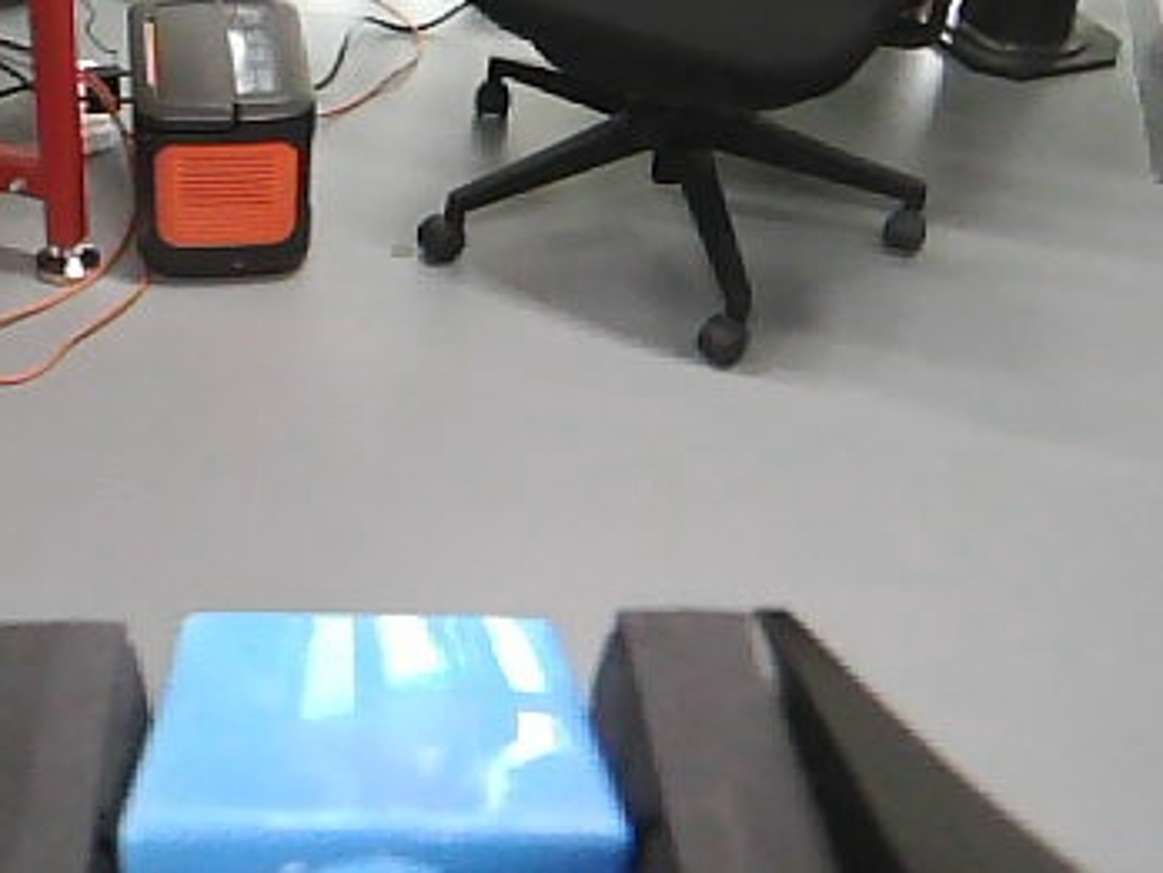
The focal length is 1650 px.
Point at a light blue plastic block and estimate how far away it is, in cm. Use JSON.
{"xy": [322, 737], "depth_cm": 9.7}
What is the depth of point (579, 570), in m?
1.644
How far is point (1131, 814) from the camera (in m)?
1.439
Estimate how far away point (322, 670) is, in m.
0.104
